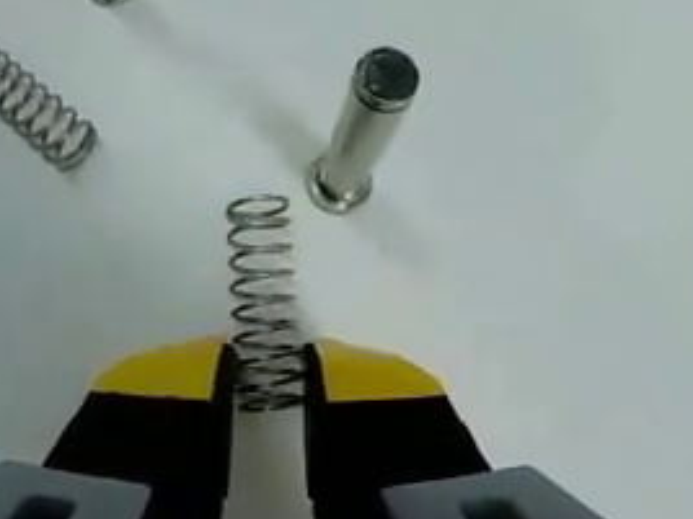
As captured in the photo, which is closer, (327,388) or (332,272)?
(327,388)

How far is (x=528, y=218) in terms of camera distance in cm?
15.3

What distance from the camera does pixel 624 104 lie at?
16.9 cm

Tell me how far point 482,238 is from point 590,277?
0.04 metres

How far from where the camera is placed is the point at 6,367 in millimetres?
121

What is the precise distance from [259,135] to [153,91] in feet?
0.11

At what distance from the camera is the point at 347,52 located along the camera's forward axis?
0.15 meters

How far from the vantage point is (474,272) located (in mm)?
147

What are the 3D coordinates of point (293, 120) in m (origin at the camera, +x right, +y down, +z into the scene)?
(-0.014, -0.039, 0.148)

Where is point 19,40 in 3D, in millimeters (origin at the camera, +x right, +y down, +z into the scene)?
(-102, -65, 138)

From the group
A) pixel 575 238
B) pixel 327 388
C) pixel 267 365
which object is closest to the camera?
pixel 327 388

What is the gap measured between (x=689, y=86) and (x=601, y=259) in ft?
0.29

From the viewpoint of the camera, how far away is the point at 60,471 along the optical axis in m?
0.07

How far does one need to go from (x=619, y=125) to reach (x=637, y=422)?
96mm

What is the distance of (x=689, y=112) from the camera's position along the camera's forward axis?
17.5cm

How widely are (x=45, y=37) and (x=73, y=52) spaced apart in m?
0.01

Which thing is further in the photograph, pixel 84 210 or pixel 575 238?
pixel 575 238

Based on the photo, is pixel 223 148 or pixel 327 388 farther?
pixel 223 148

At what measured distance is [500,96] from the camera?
16.1 cm

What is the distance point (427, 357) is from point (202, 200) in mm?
71

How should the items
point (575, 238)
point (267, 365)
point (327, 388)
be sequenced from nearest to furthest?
point (327, 388)
point (267, 365)
point (575, 238)

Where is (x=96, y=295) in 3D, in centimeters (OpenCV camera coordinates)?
(-6.2, 1.1, 12.9)

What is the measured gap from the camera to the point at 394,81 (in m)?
0.09
